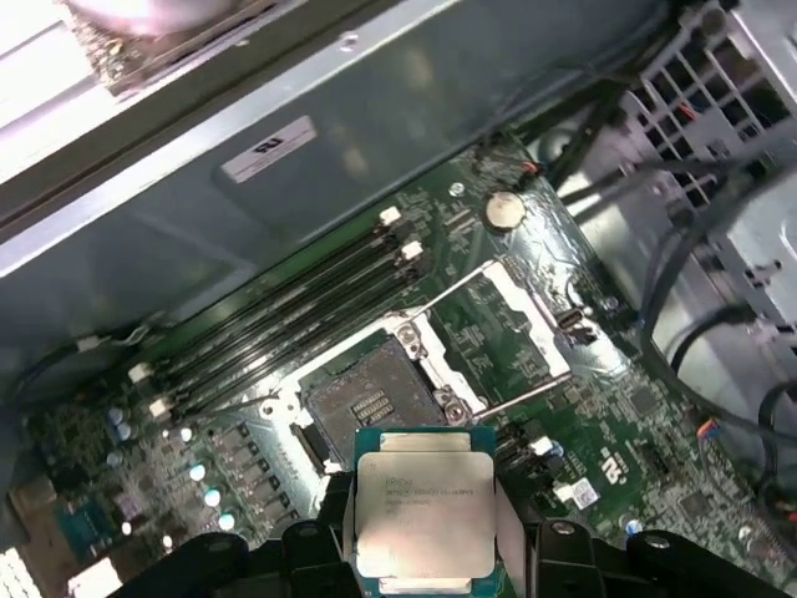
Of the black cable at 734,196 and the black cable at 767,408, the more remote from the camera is the black cable at 767,408.
